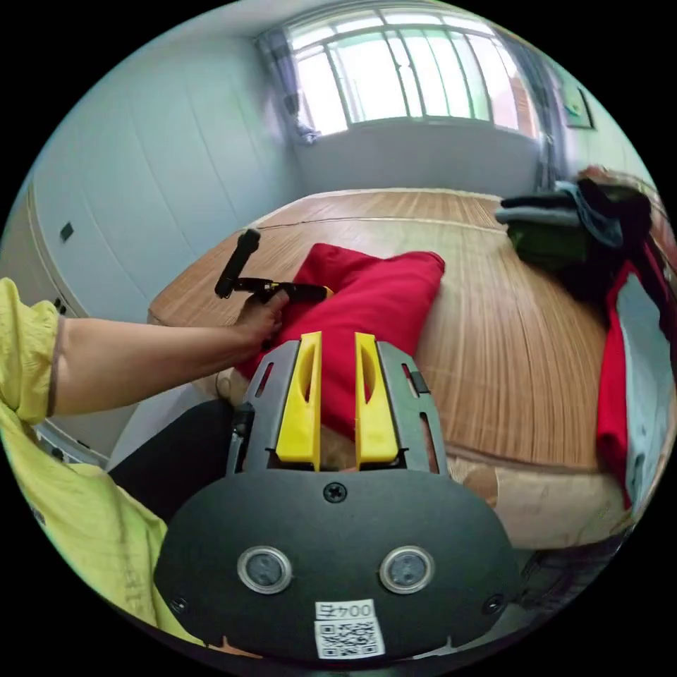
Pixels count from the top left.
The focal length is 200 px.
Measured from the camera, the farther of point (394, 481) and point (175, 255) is point (175, 255).
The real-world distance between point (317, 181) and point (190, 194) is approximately 60.2 inches.
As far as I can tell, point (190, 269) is 35.6 inches from the camera.
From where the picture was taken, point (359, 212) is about 33.6 inches away.
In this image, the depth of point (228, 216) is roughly 57.7 inches.
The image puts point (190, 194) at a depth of 41.8 inches.
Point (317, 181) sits 77.3 inches from the camera.
